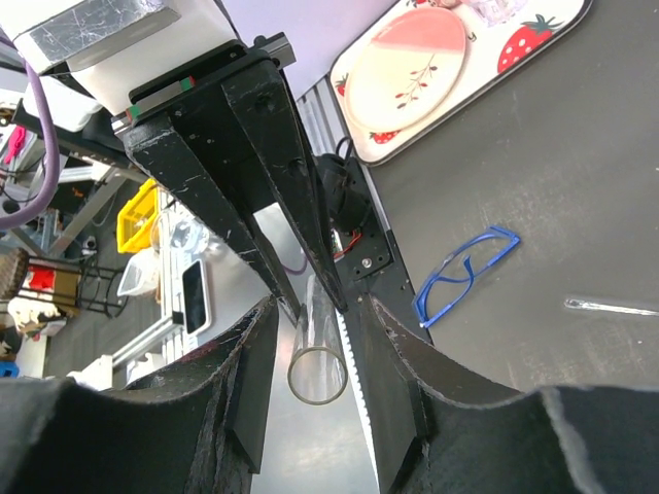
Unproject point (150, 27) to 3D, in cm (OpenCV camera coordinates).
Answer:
(-6.0, -7.5, 13.5)

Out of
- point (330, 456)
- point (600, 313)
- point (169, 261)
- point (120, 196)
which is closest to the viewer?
point (600, 313)

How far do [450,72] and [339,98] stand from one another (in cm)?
20.8

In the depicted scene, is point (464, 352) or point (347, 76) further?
point (347, 76)

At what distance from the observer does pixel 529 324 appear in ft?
1.409

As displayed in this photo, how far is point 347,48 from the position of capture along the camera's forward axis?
28.42 inches

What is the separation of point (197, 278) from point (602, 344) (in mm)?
698

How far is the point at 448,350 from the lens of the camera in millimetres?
479

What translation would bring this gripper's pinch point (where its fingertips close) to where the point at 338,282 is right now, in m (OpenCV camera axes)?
(0.008, -0.004, 0.057)

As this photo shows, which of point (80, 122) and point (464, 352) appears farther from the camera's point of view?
point (464, 352)

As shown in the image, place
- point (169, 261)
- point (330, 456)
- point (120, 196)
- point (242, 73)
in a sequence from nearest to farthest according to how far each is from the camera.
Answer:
point (242, 73)
point (330, 456)
point (169, 261)
point (120, 196)

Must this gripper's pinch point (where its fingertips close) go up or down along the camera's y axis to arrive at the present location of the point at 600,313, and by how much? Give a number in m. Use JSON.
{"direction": "down", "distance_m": 0.042}

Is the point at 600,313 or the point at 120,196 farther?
the point at 120,196

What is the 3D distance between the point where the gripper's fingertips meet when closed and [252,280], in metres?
0.612

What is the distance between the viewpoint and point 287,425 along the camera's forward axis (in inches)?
23.88

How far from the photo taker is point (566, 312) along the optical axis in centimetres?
41.0

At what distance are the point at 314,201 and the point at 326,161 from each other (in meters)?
0.338

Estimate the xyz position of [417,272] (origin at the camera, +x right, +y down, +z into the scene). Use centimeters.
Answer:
(11.6, 2.9, 53.3)

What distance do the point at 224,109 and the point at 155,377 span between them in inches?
4.83

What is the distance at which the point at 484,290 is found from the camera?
47.0 centimetres

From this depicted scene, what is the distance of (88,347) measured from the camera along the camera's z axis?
2.913 metres

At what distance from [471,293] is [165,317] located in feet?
2.113

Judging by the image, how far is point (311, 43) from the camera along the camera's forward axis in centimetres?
70.5

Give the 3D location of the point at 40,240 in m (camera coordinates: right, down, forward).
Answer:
(-2.381, -0.083, 3.289)

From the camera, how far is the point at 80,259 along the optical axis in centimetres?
323.5

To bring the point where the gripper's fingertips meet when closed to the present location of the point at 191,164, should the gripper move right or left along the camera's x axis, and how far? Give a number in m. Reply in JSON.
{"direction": "left", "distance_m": 0.053}

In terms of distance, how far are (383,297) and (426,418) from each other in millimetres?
500
